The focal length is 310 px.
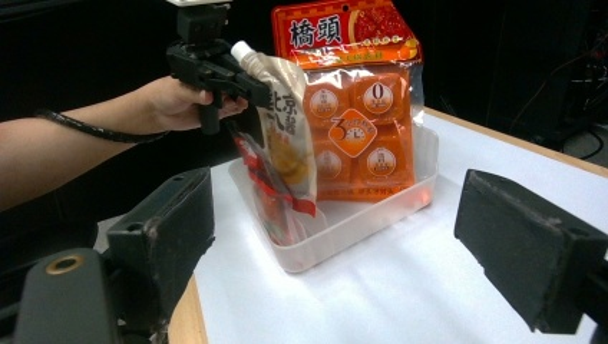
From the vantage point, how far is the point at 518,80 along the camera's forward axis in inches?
54.06

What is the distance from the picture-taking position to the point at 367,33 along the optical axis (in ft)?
1.273

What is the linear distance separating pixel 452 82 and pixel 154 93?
156.9 centimetres

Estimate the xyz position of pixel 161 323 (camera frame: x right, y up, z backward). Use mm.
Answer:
(-29, -31, -64)

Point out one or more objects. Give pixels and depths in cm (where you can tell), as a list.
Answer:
- clear tub [359,222]
- orange packet [359,106]: 39.1 cm

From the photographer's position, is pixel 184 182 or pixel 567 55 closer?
pixel 184 182

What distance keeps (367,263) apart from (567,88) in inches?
57.65

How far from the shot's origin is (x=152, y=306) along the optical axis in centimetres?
6.2

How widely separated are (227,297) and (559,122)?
1.660 m

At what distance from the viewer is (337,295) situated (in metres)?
0.312

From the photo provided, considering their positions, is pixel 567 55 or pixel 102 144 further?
pixel 567 55

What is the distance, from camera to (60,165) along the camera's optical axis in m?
0.388

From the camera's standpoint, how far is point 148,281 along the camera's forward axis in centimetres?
6.1

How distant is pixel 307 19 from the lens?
1.303 feet

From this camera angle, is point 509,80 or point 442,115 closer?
point 442,115

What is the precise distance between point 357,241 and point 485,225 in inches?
11.58

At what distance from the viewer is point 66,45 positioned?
924mm

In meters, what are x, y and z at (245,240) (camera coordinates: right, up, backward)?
(-0.075, -0.089, -0.407)
